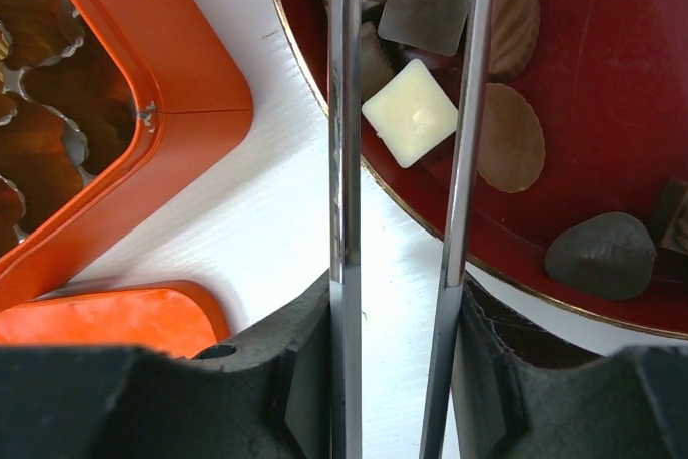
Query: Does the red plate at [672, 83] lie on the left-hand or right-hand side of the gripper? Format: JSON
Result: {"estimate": "right"}
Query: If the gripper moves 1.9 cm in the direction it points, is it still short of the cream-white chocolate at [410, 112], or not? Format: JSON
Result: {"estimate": true}
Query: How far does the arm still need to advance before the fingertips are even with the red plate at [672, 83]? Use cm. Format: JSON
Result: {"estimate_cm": 4.4}
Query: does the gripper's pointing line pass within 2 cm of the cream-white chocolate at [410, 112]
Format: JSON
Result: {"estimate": false}
